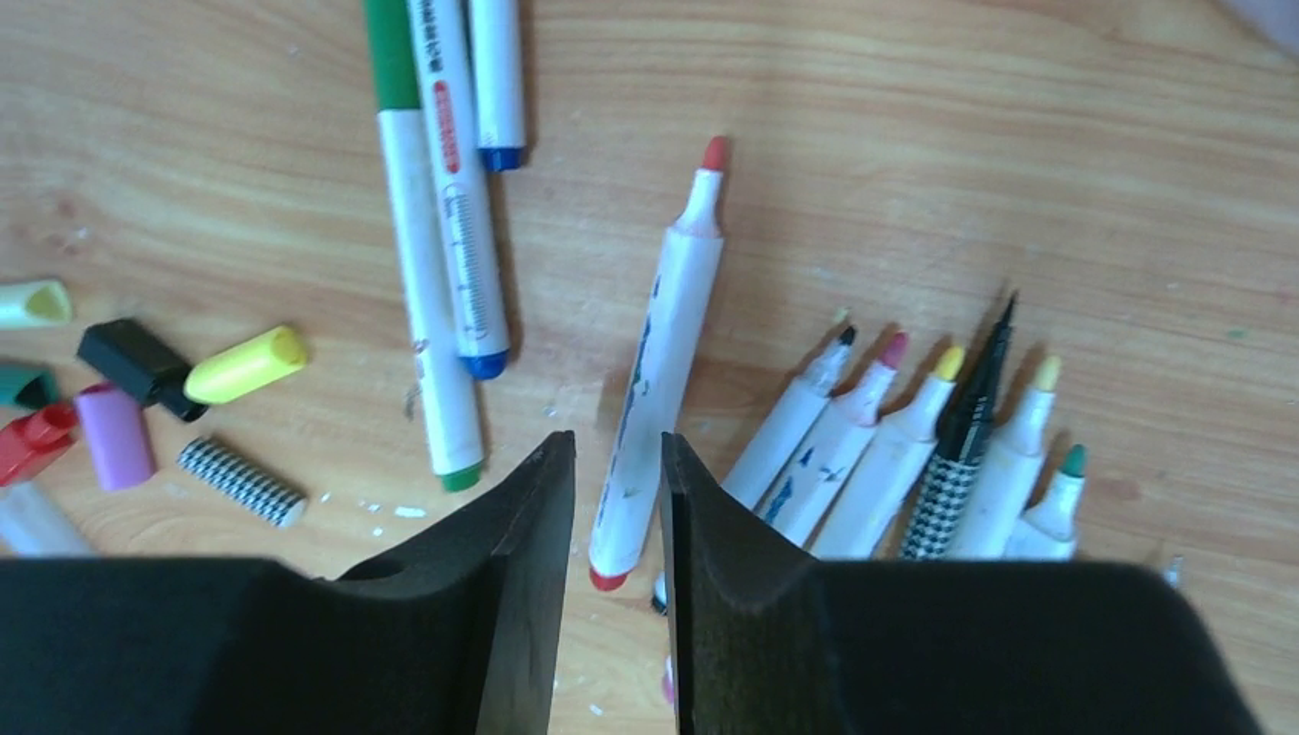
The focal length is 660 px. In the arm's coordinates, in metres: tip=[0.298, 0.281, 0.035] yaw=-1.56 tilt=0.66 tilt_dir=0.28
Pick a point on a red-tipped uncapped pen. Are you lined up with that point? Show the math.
Red-tipped uncapped pen: pixel (659, 369)
Spot straight below the gripper: (624, 438)
Gap right in the image ≈ 0.007 m
Gap up in the image ≈ 0.017 m
Image right, in the arm's axes = (cos(yaw), sin(yaw)) = (cos(-1.56), sin(-1.56)) = (0.011, -1.000)
Image up, in the arm's axes = (-sin(yaw), cos(yaw)) = (1.000, 0.011)
Move = gap right * image right + gap up * image up = 0.007 * (0.011, -1.000) + 0.017 * (1.000, 0.011) = (0.017, -0.007) m
New position = tip + move = (0.298, 0.281) + (0.017, -0.007) = (0.315, 0.274) m
Length of the move = sqrt(0.017^2 + (-0.007)^2) = 0.018 m
Lined up (within 0.02 m)? 0.018 < 0.02, so yes
